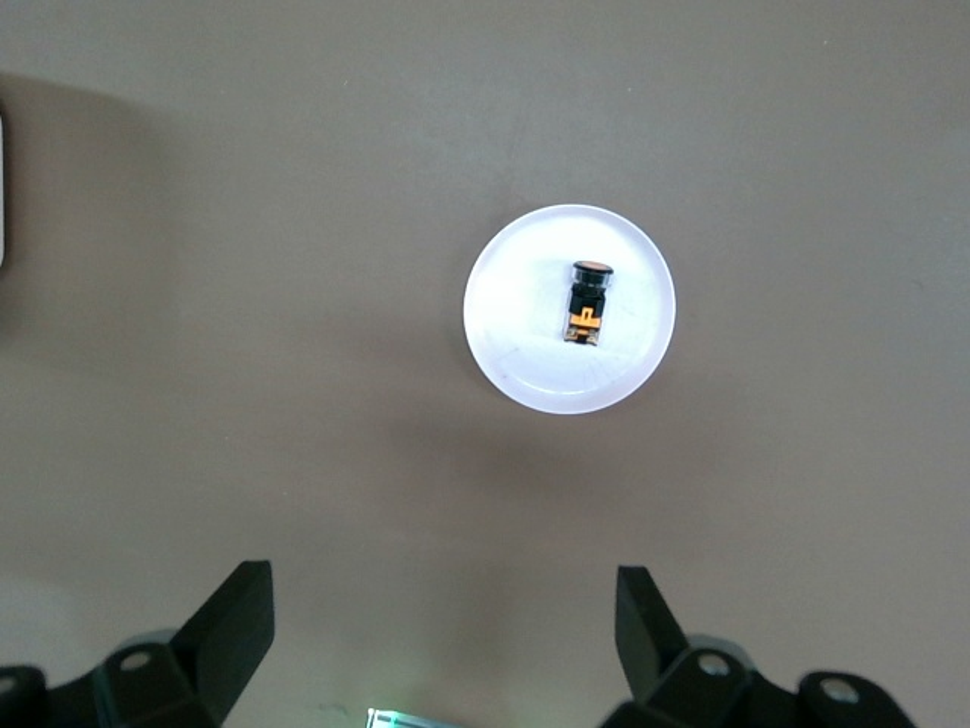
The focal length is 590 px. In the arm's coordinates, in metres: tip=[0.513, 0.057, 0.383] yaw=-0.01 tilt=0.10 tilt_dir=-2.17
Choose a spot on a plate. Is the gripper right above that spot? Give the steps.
Plate: at (520, 281)
Spot straight below the gripper: (496, 347)
Offset right in the picture ≈ 0.022 m
Offset up in the picture ≈ 0.061 m
Picture right, in the arm's axes = (cos(yaw), sin(yaw)) = (cos(-0.01), sin(-0.01)) = (1.000, -0.010)
Picture up, in the arm's axes = (-sin(yaw), cos(yaw)) = (0.010, 1.000)
Move = offset right * picture right + offset up * picture up = 0.022 * (1.000, -0.010) + 0.061 * (0.010, 1.000) = (0.023, 0.061) m
Target = tip + move = (0.513, 0.057) + (0.023, 0.061) = (0.536, 0.118) m
Length of the move = sqrt(0.023^2 + 0.061^2) = 0.065 m
Lined up (within 0.02 m)? 0.065 >= 0.02, so no
